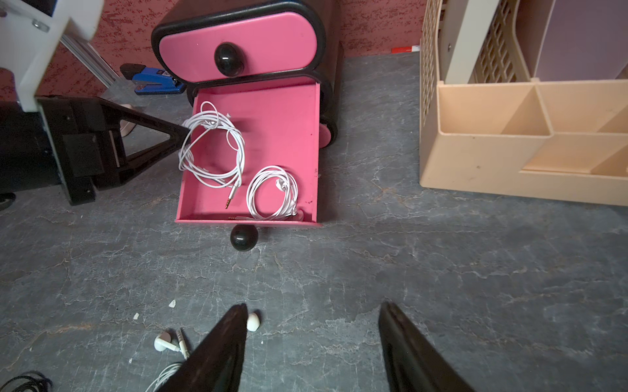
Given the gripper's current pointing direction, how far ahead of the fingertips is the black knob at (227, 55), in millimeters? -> 189 millimeters along the approach axis.
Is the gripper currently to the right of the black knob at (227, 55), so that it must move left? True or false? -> True
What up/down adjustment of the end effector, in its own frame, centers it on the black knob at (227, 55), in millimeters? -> You'd move 103 millimeters up.
